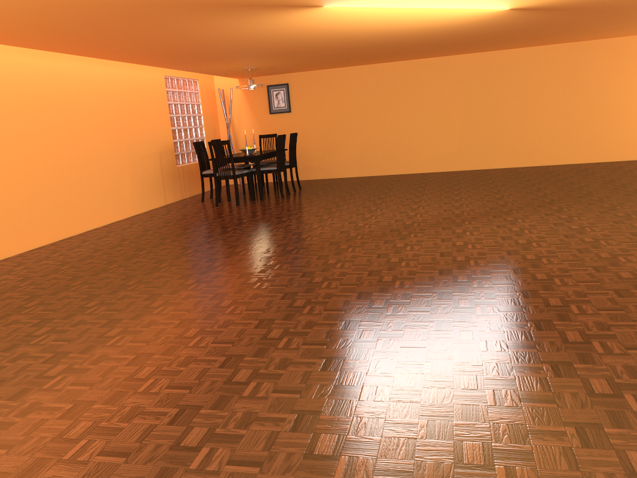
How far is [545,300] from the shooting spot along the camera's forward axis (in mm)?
2650

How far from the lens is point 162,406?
1.94 meters

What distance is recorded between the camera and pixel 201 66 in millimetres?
6830

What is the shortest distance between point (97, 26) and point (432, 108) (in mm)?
5618

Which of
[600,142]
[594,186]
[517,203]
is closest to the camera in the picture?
[517,203]

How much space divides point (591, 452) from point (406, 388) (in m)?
0.61

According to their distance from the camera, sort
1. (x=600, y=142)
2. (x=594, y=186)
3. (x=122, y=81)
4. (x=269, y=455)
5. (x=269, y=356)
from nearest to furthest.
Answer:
(x=269, y=455)
(x=269, y=356)
(x=594, y=186)
(x=122, y=81)
(x=600, y=142)

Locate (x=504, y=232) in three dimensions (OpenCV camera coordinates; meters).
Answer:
(1.40, -0.05, 4.14)

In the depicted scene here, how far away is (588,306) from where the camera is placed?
2.52 m

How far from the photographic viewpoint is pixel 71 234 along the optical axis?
560 cm

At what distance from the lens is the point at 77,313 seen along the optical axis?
3.06m

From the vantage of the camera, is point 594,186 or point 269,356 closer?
point 269,356

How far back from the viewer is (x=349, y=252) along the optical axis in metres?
3.93

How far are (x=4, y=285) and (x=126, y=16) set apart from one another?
2.02m

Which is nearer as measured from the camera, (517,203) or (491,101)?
(517,203)

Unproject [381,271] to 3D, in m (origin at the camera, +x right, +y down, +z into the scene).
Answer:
(0.39, 0.20, 3.38)

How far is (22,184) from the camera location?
16.4 feet

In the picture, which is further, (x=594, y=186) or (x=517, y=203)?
(x=594, y=186)

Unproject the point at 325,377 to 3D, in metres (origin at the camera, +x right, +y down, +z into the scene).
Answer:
(0.03, 0.51, 2.05)

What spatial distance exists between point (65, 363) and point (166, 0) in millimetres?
2188

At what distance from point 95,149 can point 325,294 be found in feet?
13.4

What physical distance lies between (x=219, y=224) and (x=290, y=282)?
244 centimetres

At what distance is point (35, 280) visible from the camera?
12.8ft
